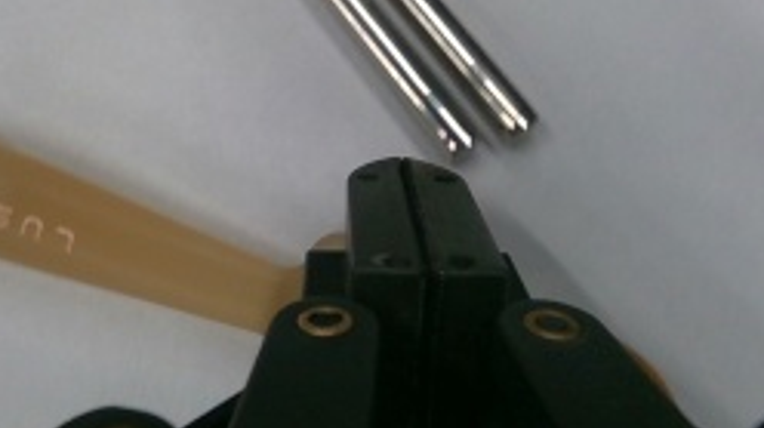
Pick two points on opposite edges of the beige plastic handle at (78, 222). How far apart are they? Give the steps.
Real span ≈ 1.7 cm
Edges: (64, 274), (91, 180)
Span in pixels = √((91 − 64)² + (274 − 180)²) = 98 px
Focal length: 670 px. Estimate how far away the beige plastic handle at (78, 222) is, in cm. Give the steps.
Depth = focal length × real span / span in pixels = 670 × 1.7 / 98 = 11.6 cm
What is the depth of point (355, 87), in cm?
12.4
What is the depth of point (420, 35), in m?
0.126
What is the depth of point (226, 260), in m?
0.113
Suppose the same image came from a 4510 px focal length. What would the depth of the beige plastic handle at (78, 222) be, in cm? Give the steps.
Depth = focal length × real span / span in pixels = 4510 × 1.7 / 98 = 78.2 cm
